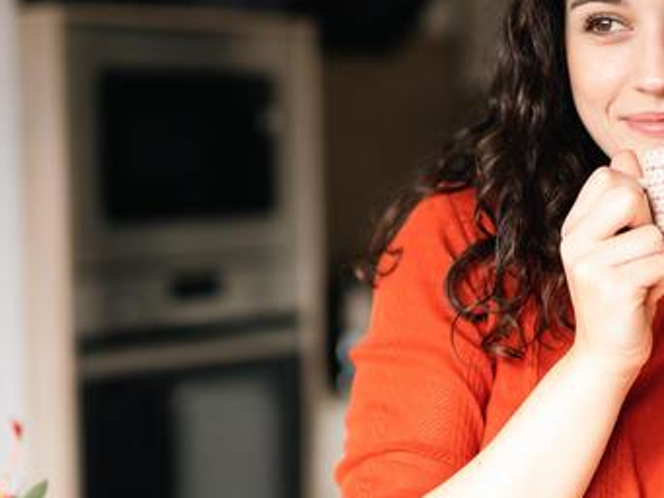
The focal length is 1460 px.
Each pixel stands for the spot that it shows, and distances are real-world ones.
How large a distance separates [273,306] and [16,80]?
68 cm

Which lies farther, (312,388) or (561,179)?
(312,388)

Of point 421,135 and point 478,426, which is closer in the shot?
point 478,426

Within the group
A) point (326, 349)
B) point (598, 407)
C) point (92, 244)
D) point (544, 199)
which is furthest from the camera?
point (326, 349)

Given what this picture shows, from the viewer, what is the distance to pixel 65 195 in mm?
2495

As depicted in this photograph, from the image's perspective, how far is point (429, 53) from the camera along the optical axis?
11.6 ft

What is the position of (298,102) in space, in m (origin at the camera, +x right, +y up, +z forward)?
(-0.07, 0.29, 2.88)

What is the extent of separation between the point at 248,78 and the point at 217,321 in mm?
467

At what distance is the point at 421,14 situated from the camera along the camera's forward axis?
11.3 feet

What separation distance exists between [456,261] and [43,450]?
161 cm

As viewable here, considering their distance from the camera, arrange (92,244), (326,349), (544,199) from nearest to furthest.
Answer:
(544,199) < (92,244) < (326,349)

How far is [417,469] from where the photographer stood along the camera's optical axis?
99 centimetres

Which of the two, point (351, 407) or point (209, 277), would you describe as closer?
point (351, 407)

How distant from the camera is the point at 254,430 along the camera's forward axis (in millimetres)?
2856

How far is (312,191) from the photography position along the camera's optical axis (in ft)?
9.61

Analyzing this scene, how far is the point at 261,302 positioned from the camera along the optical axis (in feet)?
9.36

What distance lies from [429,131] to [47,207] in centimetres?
131

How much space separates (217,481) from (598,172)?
6.58 ft

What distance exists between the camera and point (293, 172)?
2899 mm

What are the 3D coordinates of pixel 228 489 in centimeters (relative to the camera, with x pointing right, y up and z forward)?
(-20, -47, 282)

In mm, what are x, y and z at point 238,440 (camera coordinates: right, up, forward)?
(-182, -373, 2829)

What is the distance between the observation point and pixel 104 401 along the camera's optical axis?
2570 mm

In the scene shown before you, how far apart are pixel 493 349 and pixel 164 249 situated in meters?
1.68
